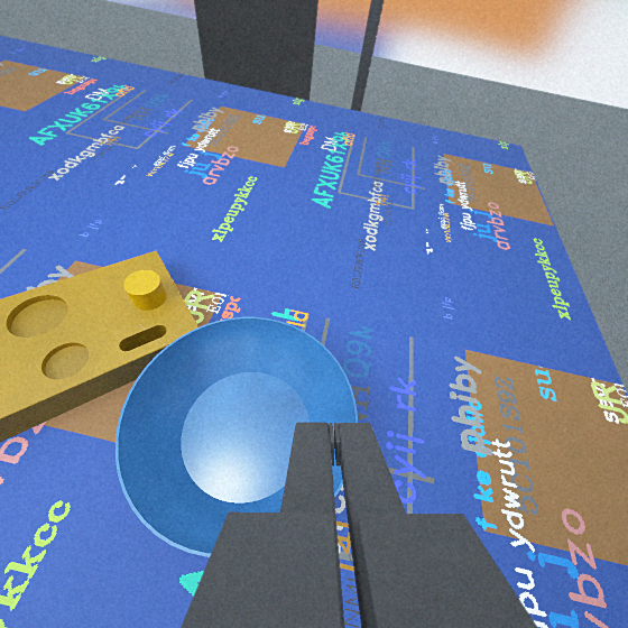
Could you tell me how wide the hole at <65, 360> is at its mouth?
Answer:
2.8 centimeters.
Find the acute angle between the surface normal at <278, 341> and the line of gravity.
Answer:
59 degrees.
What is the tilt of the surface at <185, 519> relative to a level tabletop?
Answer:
56 degrees.
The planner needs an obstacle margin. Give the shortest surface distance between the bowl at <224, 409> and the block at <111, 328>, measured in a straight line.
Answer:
1.5 centimeters.
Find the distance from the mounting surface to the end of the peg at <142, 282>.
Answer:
1.9 centimeters.
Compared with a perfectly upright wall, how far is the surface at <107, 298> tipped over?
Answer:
90 degrees.
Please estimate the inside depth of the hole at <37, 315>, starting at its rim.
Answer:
0.6 centimeters.
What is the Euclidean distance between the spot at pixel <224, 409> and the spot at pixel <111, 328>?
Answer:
10.5 centimeters.
